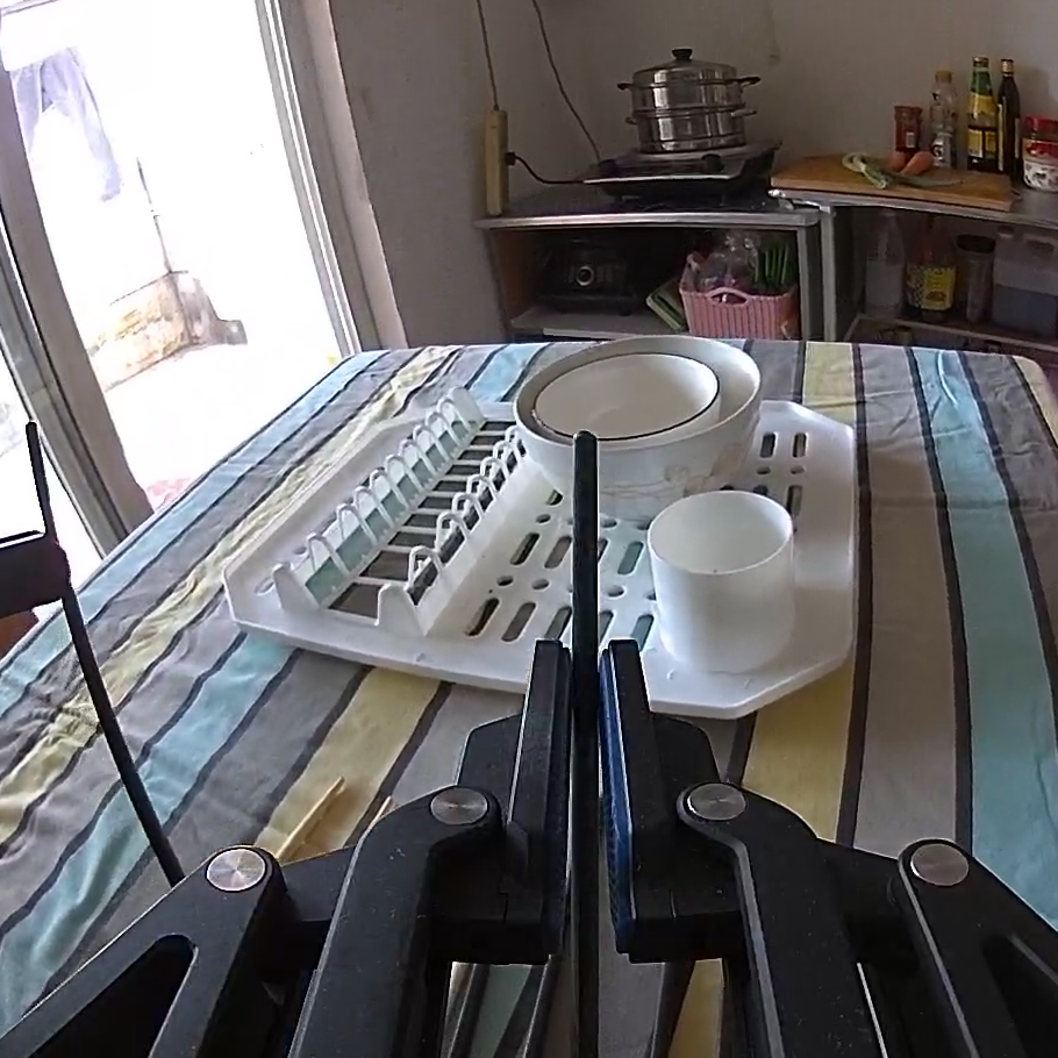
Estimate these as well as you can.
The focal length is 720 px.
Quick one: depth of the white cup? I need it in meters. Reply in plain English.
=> Around 0.342 m.
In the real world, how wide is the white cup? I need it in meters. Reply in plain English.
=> Somewhere near 0.062 m.
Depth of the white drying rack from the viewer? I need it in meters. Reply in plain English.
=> The depth is 0.448 m.
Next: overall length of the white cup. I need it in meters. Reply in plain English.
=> About 0.088 m, I think.
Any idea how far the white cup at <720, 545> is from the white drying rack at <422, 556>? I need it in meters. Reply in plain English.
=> Roughly 0.198 m.
